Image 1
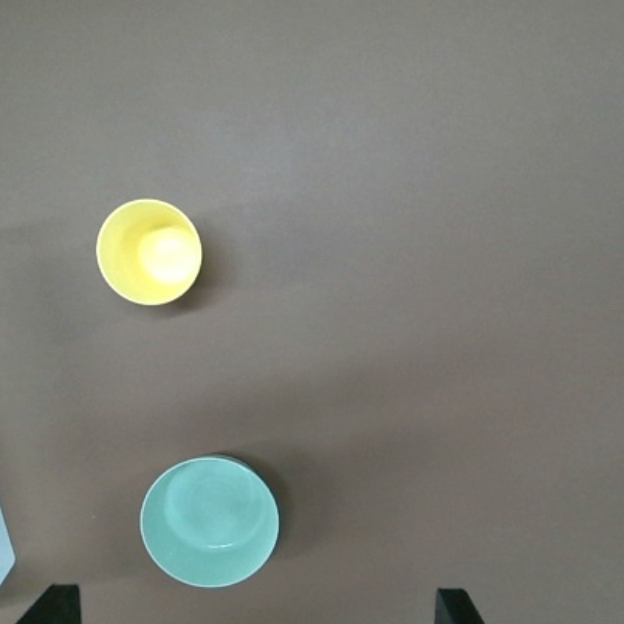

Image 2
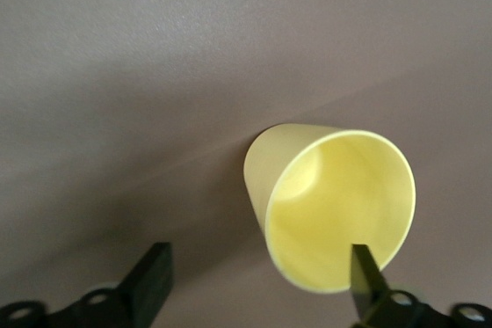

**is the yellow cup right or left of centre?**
Right

